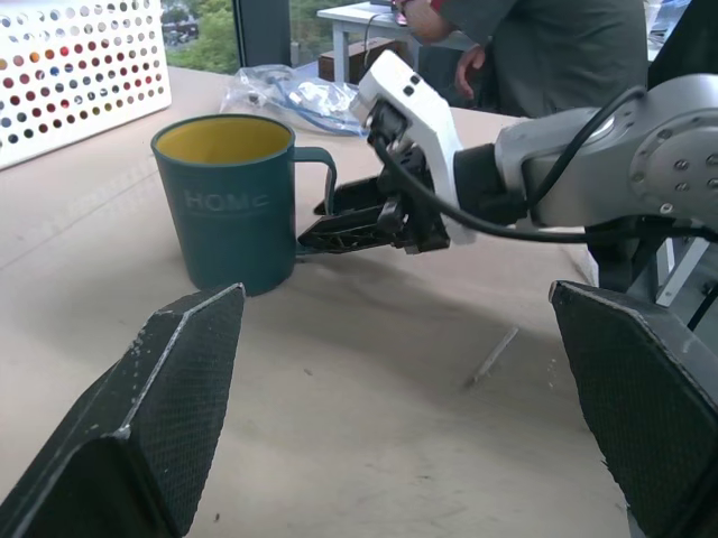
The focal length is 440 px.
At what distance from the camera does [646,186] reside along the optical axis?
205mm

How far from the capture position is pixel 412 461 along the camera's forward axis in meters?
0.194

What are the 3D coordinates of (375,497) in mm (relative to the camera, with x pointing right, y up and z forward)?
(7, -93, 181)

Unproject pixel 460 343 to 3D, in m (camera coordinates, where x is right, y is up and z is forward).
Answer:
(0.057, -0.041, 0.251)

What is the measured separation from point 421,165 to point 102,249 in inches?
9.17

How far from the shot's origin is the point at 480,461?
0.639 ft

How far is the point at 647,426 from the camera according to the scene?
6.9 cm

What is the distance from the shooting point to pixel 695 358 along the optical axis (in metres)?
0.065

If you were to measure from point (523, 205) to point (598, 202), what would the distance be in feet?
0.117

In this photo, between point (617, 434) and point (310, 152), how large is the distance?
22.1 cm

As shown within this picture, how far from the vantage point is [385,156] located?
22.6cm

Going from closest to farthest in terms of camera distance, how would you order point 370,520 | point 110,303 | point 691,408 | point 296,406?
point 691,408
point 370,520
point 296,406
point 110,303

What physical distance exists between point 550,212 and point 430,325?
0.091m

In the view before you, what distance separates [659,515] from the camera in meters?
0.066

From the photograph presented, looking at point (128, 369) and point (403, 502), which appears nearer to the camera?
point (128, 369)

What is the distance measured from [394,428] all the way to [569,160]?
0.153 m

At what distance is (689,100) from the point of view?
0.626 feet

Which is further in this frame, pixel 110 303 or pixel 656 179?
pixel 110 303

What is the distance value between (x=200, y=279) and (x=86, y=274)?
8.0cm

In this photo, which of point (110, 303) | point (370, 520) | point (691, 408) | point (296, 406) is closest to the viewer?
point (691, 408)

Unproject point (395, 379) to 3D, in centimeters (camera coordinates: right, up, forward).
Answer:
(1.9, -5.6, 23.0)

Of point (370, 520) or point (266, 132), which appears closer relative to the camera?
point (370, 520)

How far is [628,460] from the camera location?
7.3 cm
